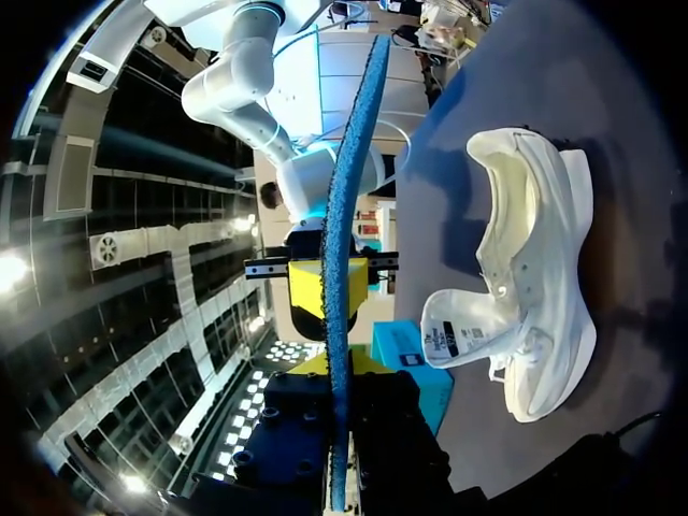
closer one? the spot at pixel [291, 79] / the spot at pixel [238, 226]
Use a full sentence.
Checking the spot at pixel [291, 79] against the spot at pixel [238, 226], the one with less depth is the spot at pixel [291, 79].
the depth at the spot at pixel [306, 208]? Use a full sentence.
In this image, the depth of the spot at pixel [306, 208] is roughly 34.6 cm.
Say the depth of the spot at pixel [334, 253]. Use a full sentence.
Judging by eye, the spot at pixel [334, 253] is 6.4 cm from the camera.
